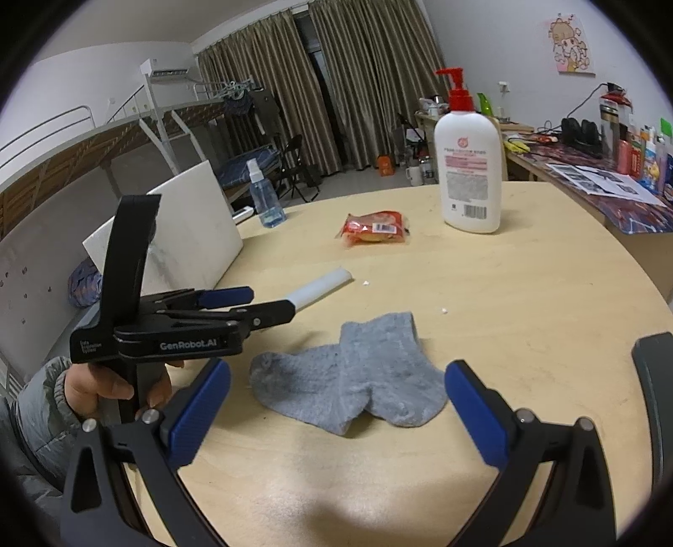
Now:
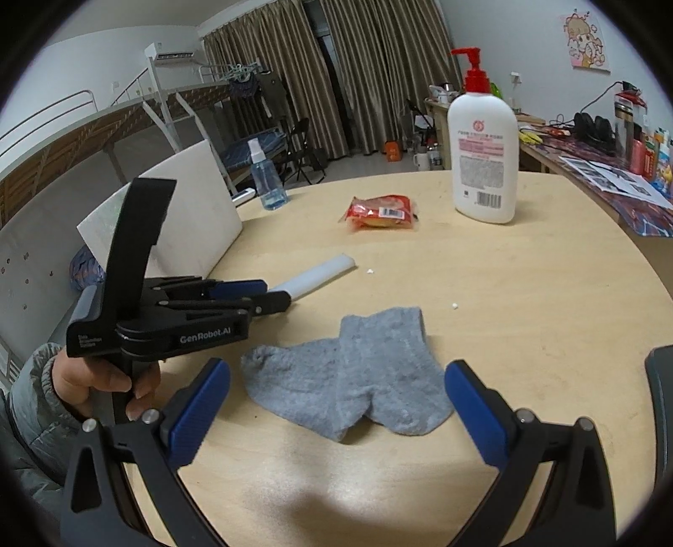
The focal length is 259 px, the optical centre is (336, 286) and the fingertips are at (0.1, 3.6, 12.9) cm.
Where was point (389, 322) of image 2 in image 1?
[384, 326]
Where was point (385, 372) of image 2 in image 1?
[381, 370]
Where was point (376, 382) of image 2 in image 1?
[374, 379]
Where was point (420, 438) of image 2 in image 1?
[417, 430]
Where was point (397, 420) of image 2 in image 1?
[395, 412]
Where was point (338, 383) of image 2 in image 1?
[340, 381]
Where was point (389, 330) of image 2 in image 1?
[384, 333]
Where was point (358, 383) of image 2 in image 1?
[358, 379]
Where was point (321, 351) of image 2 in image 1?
[324, 356]
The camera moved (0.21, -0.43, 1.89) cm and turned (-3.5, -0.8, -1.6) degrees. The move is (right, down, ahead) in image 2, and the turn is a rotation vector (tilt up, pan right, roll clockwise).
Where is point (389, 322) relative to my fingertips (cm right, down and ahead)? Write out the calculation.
Match in image 1: (384, 326)
Lens distortion: small
With the camera's turn undone = (384, 326) rotated by (3.5, 0.8, 1.6) degrees = (386, 311)
Disparity in y = 311 - 322 = -11 px
Pixels from centre = 311 - 286 = 25 px
Depth = (focal length × move down - pixels from centre × move ahead) / disparity = (259 × (-0.43) - 25 × 1.89) / (-11) = (-111.37 - 47.25) / (-11) = -158.62 / (-11) = 14.4 cm
Right of the camera = (x - centre x) × depth / focal length = (389 - 336) × 14.4 / 259 = 2.9 cm
Down from the camera = (y - centre y) × depth / focal length = (322 - 286) × 14.4 / 259 = 2.0 cm
Offset = (right, down, depth) - fingertips = (2.9, 2.0, 14.4) - (0.1, 3.6, 12.9) = (2.8, -1.6, 1.5) cm
Is that point where the fingertips would close? no
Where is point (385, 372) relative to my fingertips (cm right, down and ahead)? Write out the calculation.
Match in image 1: (381, 370)
Lens distortion: small
With the camera's turn undone = (381, 370) rotated by (3.5, 0.8, 1.6) degrees = (382, 354)
Disparity in y = 354 - 372 = -18 px
Pixels from centre = 354 - 286 = 68 px
Depth = (focal length × move down - pixels from centre × move ahead) / disparity = (259 × (-0.43) - 68 × 1.89) / (-18) = (-111.37 - 128.52) / (-18) = -239.89 / (-18) = 13.3 cm
Right of the camera ≈ 2.6 cm
Down from the camera ≈ 4.6 cm
Offset = (right, down, depth) - fingertips = (2.6, 4.6, 13.3) - (0.1, 3.6, 12.9) = (2.5, 1.0, 0.4) cm
Is that point where the fingertips would close? maybe
